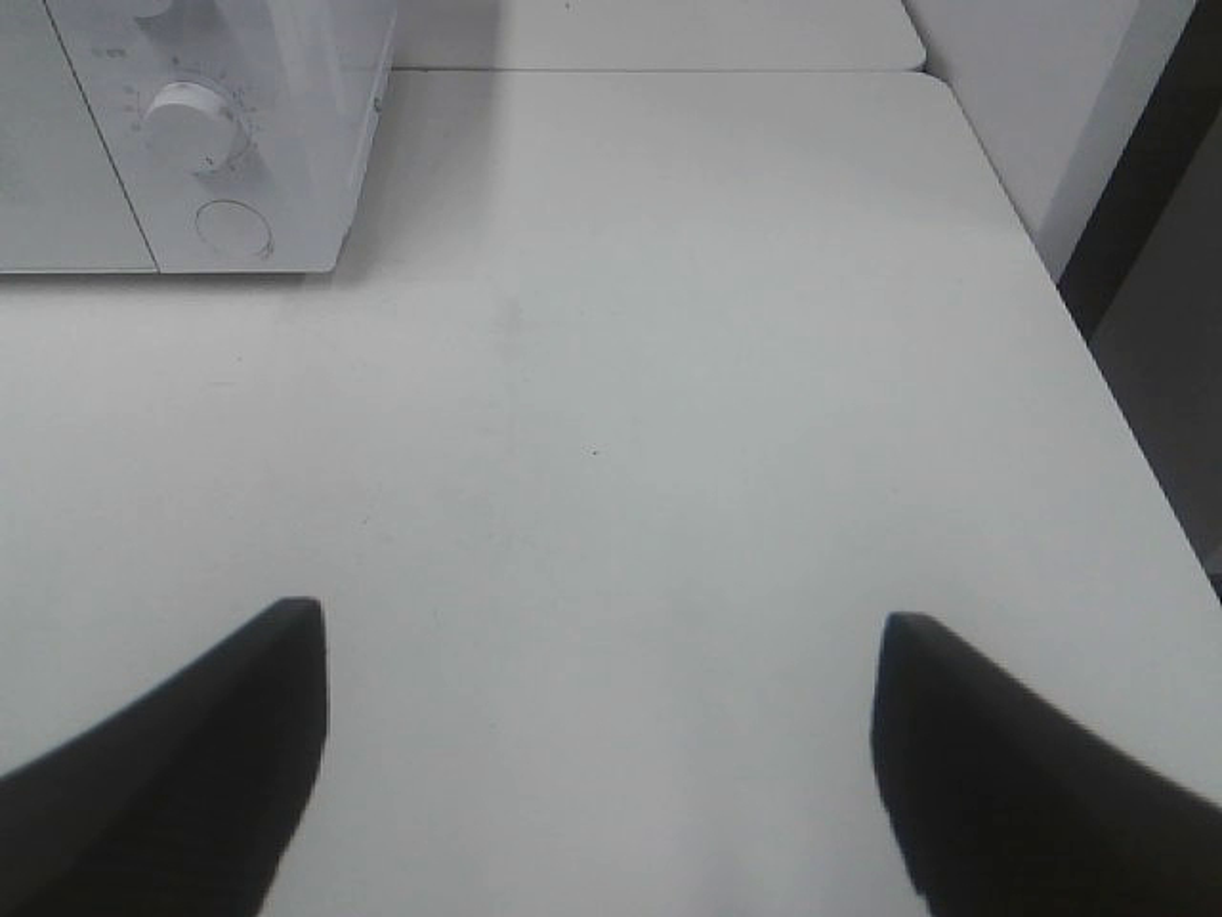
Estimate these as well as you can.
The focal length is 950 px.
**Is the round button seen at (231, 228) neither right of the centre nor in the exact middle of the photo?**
yes

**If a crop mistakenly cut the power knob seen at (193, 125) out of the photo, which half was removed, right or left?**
left

